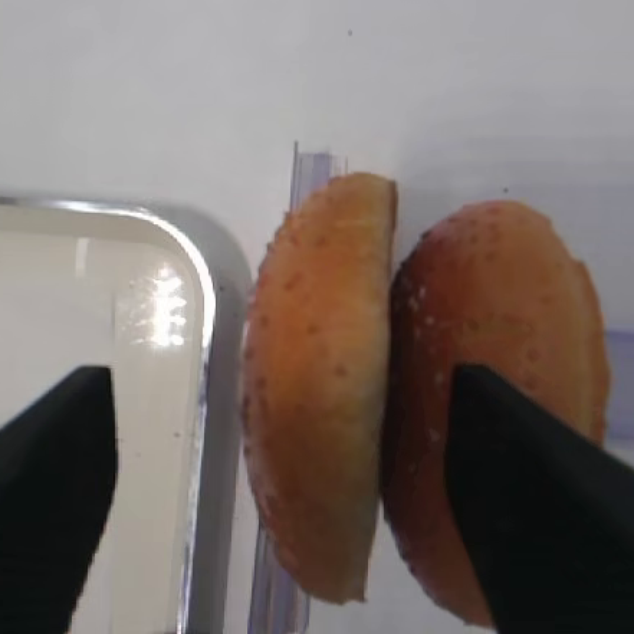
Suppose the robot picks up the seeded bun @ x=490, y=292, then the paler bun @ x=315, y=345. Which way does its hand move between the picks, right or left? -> left
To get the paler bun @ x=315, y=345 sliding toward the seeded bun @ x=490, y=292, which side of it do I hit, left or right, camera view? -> left
